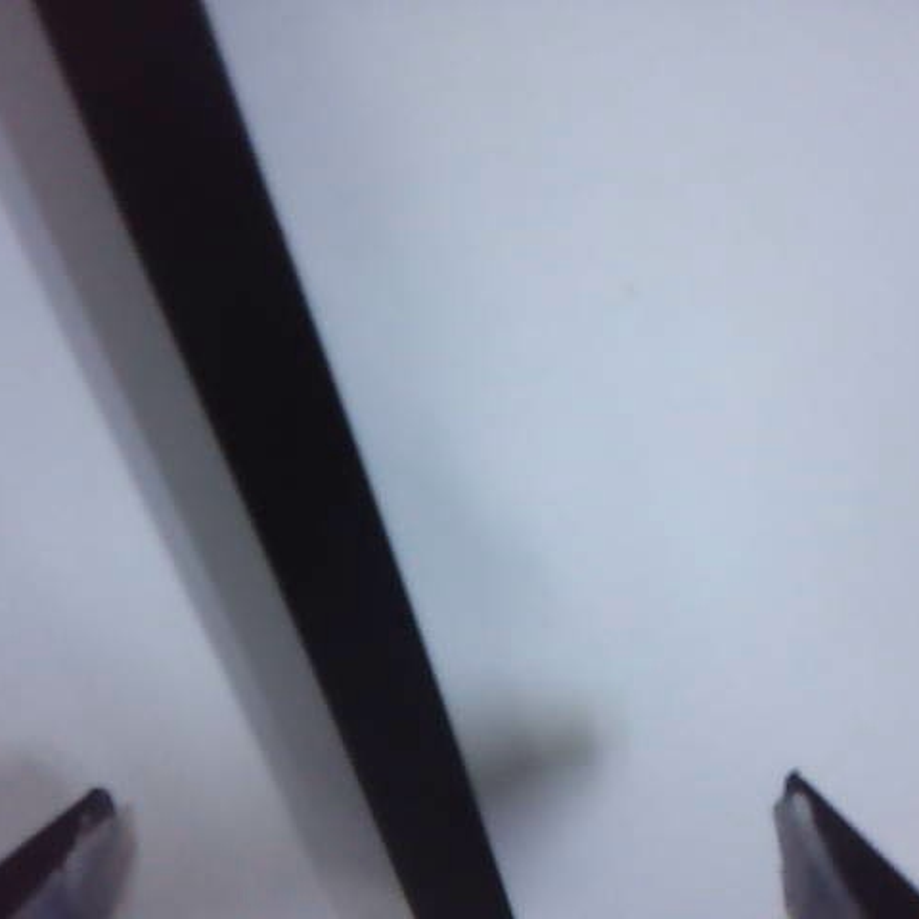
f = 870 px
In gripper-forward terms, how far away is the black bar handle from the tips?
24 millimetres.
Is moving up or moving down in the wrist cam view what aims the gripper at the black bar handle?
Up.
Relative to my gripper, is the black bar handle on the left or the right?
Left.
